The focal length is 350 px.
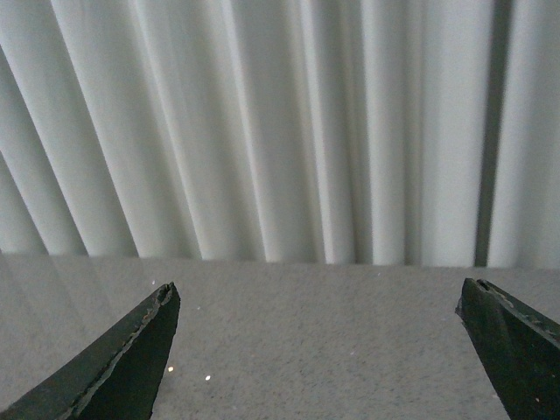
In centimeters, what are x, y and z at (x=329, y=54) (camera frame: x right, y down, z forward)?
(7.0, -22.9, 49.7)

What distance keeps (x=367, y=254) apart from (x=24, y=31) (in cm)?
69.4

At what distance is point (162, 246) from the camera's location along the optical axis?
0.729 metres

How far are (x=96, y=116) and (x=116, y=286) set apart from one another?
30.7 centimetres

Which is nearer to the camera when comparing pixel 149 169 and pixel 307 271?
pixel 307 271

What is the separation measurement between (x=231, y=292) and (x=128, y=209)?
0.283 m

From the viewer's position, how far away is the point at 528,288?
48.9cm

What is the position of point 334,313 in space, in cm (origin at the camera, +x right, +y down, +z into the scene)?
(7.7, 14.2, 49.5)

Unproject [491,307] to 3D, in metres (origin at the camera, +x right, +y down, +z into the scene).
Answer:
(0.053, 0.023, 0.087)

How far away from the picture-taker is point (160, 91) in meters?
0.566

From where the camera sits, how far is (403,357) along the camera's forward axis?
1.338ft

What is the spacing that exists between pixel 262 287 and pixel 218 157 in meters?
0.243

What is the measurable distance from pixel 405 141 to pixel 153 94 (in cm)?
43.3

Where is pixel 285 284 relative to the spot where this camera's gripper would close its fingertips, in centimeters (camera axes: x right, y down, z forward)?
(0.1, 9.4, 47.6)

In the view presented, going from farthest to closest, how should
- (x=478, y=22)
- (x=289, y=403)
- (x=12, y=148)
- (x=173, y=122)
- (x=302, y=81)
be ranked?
(x=12, y=148) → (x=173, y=122) → (x=302, y=81) → (x=478, y=22) → (x=289, y=403)

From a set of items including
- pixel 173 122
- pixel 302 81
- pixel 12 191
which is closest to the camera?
pixel 302 81

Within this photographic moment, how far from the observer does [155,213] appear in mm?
699

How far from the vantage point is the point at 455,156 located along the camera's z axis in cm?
49.8

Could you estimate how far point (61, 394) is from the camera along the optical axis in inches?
2.38

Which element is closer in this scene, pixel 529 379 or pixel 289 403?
pixel 529 379

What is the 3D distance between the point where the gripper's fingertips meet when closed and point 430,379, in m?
0.352

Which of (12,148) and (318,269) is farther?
(12,148)

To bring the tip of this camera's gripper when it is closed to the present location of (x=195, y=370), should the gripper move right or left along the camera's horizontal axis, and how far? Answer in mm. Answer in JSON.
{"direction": "left", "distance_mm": 114}

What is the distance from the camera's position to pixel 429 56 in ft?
1.543

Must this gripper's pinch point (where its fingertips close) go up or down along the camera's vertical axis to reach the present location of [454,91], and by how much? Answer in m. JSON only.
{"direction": "up", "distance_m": 0.188}

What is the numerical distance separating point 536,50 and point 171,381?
0.595 meters

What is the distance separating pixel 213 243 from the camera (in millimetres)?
688
